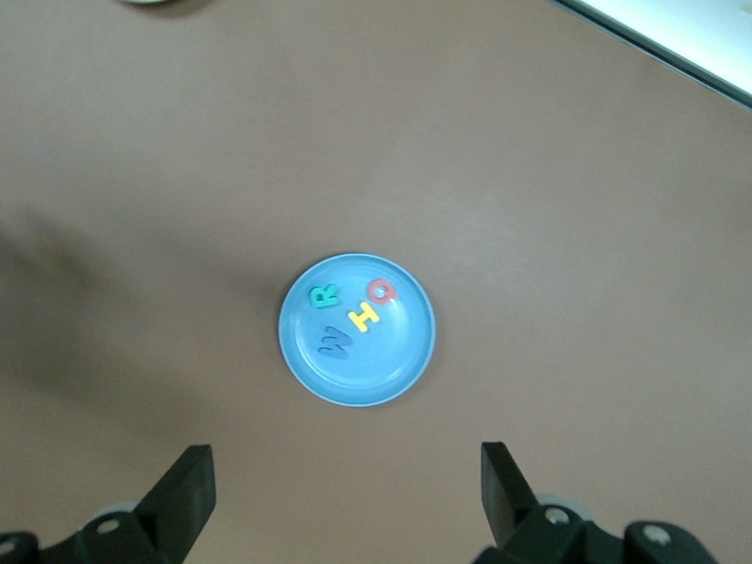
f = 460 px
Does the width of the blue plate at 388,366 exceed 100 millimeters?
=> Yes
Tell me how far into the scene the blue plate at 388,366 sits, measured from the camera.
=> 59.7 centimeters
